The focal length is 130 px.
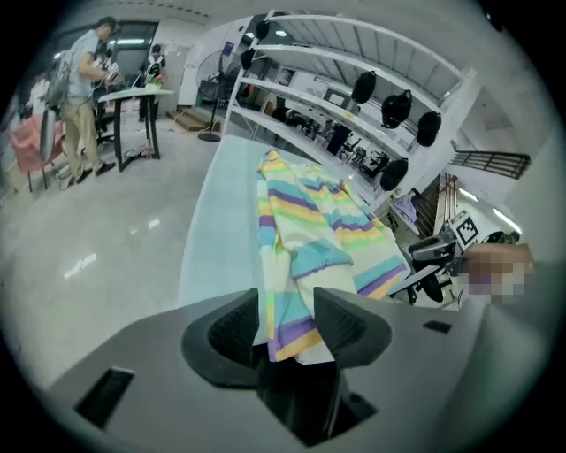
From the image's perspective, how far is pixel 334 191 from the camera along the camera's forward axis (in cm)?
44.7

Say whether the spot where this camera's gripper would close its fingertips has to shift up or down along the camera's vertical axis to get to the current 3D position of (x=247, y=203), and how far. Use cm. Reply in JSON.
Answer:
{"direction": "up", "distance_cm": 9.2}

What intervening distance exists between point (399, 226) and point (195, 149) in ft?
9.79

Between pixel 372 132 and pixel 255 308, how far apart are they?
115.0 centimetres

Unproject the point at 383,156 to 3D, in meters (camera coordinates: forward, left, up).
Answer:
(4.000, -3.812, 2.638)

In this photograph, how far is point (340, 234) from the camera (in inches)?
11.27

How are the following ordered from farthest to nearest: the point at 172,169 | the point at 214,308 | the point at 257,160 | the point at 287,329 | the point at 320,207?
the point at 172,169, the point at 257,160, the point at 320,207, the point at 287,329, the point at 214,308

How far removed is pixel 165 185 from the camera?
950 millimetres

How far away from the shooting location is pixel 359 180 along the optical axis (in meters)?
1.17

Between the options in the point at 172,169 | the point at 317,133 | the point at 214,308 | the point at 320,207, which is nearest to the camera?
the point at 214,308

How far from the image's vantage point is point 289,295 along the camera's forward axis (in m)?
0.16

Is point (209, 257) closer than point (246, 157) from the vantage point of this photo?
Yes

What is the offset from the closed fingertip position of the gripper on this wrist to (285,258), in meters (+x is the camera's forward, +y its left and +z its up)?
(0.075, 0.005, 0.006)

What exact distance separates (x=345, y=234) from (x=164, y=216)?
1.14 metres

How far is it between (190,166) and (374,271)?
1762mm

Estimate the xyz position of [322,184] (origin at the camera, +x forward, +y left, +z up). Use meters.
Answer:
(0.422, -0.131, 0.137)

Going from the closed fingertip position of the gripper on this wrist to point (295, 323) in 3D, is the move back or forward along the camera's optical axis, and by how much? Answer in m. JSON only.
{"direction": "forward", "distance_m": 0.029}

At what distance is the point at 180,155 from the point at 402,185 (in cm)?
247.7

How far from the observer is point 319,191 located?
1.306 feet

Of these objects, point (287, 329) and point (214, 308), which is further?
point (287, 329)

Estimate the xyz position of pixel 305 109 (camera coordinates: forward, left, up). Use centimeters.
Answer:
(182.0, -38.3, 198.3)

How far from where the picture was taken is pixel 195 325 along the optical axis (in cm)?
4.4

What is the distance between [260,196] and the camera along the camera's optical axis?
26.0cm

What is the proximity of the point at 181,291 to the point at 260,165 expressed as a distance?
0.34m

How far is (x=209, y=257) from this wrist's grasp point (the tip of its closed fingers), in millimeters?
106

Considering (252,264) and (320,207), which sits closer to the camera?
(252,264)

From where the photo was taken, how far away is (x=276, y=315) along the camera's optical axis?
0.14 m
